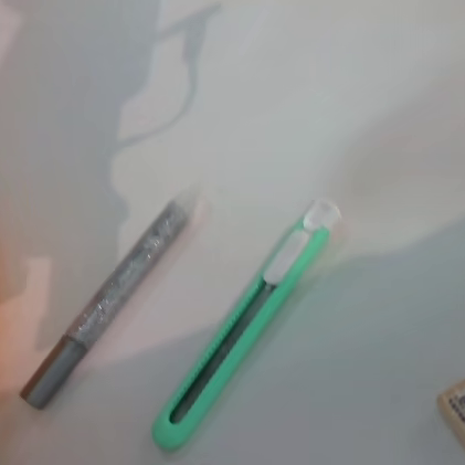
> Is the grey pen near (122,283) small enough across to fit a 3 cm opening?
yes
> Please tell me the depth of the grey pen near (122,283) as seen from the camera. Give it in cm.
About 31.1 cm from the camera.
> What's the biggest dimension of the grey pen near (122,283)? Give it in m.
Estimated 0.125 m.
